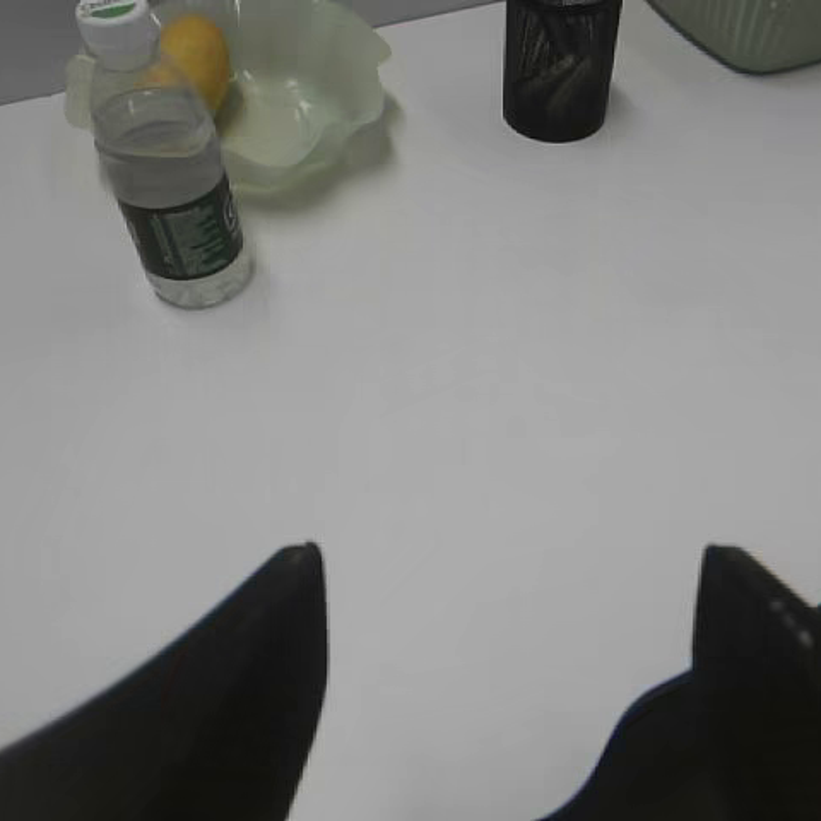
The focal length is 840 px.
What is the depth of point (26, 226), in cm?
53.7
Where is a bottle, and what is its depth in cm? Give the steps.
Position in the image: (156, 137)
Endpoints: (101, 165), (215, 135)
Size in pixels = √((215 - 101)² + (165 - 135)²) = 118 px
Real size ≈ 5.8 cm
Depth = focal length × real size / size in pixels = 840 × 5.8 / 118 = 41.3 cm
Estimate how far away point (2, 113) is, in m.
0.614
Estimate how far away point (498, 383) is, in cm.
46.4
